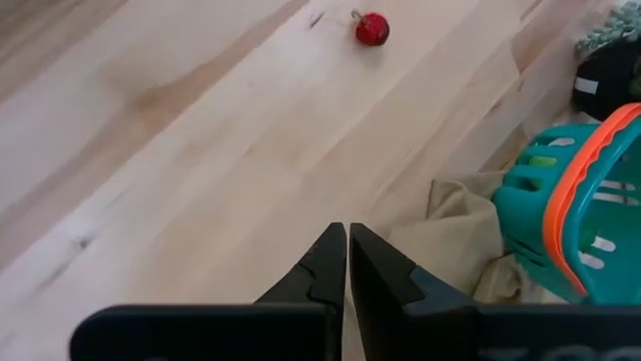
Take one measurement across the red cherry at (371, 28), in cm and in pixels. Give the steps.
Real size ≈ 2.4 cm
Edges: (355, 28), (389, 28)
Size in pixels = 389 - 355 = 34 px
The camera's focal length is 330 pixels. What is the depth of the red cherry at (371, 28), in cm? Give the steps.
Distance = focal length * real size / size in pixels = 330 * 2.4 / 34 = 23.3 cm
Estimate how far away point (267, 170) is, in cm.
22.6
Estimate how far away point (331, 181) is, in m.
0.251
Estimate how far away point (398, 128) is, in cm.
26.8
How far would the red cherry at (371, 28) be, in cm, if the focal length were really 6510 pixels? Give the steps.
Distance = focal length * real size / size in pixels = 6510 * 2.4 / 34 = 459.5 cm
